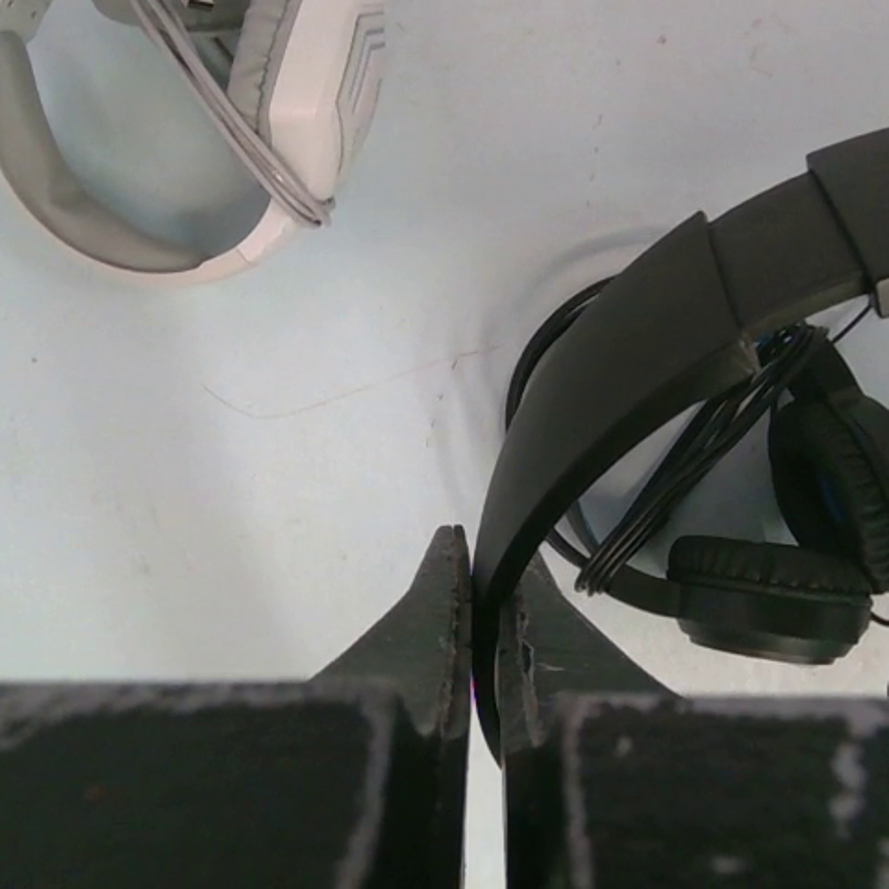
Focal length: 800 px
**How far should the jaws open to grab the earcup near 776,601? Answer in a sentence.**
Edge to edge, the earcup near 776,601 spans 5.4 centimetres.

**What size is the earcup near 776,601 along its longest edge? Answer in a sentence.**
Measured end to end, the earcup near 776,601 is approximately 8.8 centimetres.

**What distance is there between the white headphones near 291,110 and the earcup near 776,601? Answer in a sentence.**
The vector from the white headphones near 291,110 to the earcup near 776,601 has a length of 30.8 centimetres.

